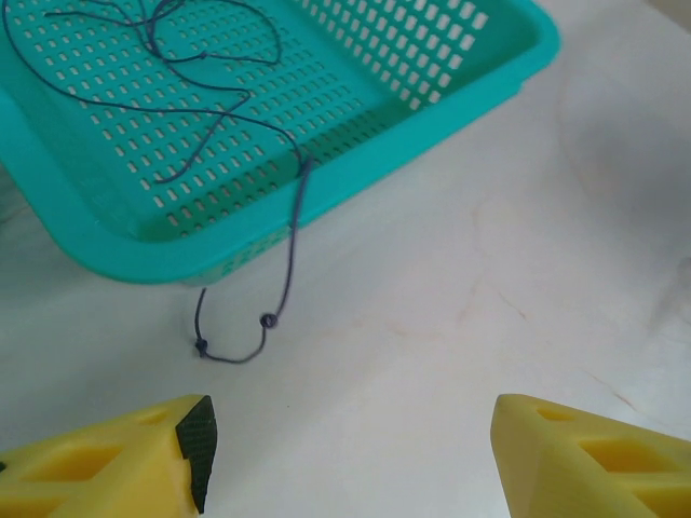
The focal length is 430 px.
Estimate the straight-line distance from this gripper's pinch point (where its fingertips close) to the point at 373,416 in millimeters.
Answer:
136

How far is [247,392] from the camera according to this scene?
0.21 meters

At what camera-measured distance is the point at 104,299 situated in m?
0.22

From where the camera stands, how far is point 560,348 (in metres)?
0.26

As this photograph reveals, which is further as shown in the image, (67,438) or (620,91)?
(620,91)

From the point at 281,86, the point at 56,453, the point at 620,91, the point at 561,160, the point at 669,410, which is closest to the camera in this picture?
the point at 56,453

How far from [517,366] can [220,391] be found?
0.17 m

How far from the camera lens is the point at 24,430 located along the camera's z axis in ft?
0.62

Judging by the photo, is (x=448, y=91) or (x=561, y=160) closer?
(x=448, y=91)

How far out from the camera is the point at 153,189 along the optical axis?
0.820 ft

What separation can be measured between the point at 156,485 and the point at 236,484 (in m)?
0.14

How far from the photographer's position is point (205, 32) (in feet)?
1.04

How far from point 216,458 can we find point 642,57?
1.719ft

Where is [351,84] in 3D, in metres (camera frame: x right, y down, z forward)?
(0.004, -0.131, 0.320)

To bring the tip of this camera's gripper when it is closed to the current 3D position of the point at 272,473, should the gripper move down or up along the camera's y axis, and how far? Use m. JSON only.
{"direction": "down", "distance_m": 0.067}

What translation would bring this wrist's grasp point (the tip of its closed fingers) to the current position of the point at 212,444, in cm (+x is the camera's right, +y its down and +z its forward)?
(-3.1, 0.6, 0.0)

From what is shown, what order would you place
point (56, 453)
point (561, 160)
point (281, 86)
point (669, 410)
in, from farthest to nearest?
point (561, 160)
point (281, 86)
point (669, 410)
point (56, 453)

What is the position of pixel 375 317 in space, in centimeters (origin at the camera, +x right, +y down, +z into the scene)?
(1.7, 3.4, 24.5)

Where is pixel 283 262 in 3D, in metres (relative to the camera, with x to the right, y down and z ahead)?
(-0.037, 0.003, 0.250)

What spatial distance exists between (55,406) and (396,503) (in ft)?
0.55

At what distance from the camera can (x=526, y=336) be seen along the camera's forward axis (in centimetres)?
25.9

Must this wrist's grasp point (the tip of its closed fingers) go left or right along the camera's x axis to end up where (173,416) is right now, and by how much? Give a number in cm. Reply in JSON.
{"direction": "left", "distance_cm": 3.4}

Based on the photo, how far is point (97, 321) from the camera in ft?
0.70

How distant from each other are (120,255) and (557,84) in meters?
0.40

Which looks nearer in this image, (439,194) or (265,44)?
(439,194)

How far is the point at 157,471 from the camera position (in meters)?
0.07

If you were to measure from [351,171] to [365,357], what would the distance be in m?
0.12
